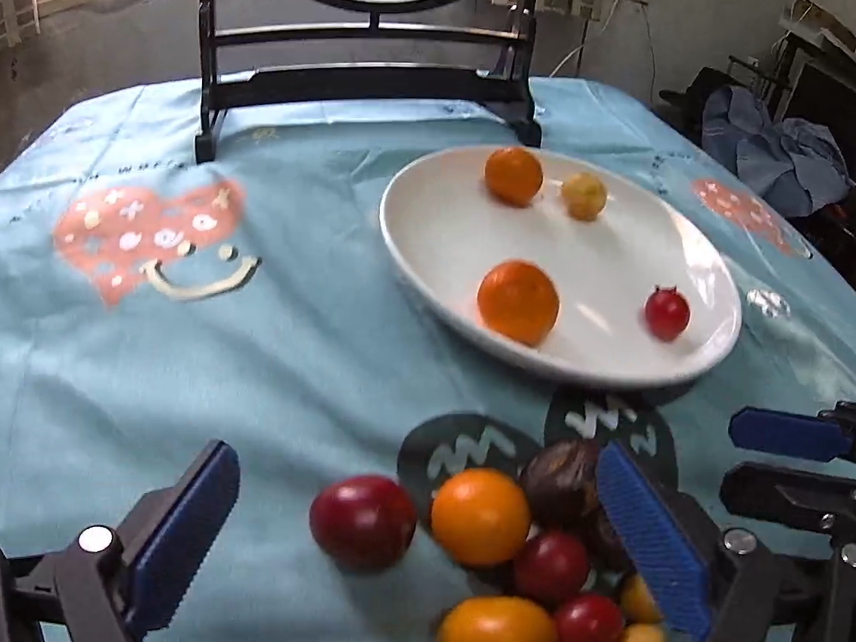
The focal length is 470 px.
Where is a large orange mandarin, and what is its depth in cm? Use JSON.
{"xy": [519, 302], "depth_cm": 23.3}
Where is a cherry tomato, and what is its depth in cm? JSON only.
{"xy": [666, 313], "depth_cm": 25.6}
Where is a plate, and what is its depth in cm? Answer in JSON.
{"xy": [447, 230], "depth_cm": 32.3}
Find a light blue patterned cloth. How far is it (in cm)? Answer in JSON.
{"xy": [23, 408], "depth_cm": 17.8}
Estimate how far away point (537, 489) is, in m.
0.169
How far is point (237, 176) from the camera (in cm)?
34.9
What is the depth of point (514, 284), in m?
0.234
